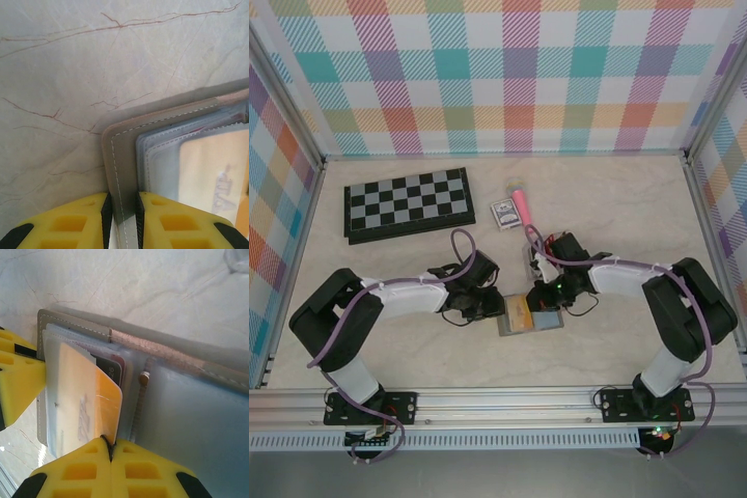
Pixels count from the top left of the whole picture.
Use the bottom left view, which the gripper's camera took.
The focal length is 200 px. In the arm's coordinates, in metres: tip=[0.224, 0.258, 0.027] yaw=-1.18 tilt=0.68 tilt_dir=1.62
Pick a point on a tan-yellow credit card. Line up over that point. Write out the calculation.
Tan-yellow credit card: at (94, 399)
Spot straight below the gripper: (127, 437)
Gap right in the image ≈ -0.012 m
Gap up in the image ≈ 0.021 m
Image right, in the arm's axes = (cos(yaw), sin(yaw)) = (cos(-1.18), sin(-1.18)) = (0.381, -0.925)
Image up, in the arm's axes = (-sin(yaw), cos(yaw)) = (0.925, 0.381)
Move = gap right × image right + gap up × image up = -0.012 × (0.381, -0.925) + 0.021 × (0.925, 0.381) = (0.015, 0.019) m
New position = tip + move = (0.224, 0.258) + (0.015, 0.019) = (0.239, 0.277) m
Length of the move = √(0.015² + 0.019²) = 0.024 m
Lined up to begin with (within 0.02 m)? 0.024 ≥ 0.02, so no
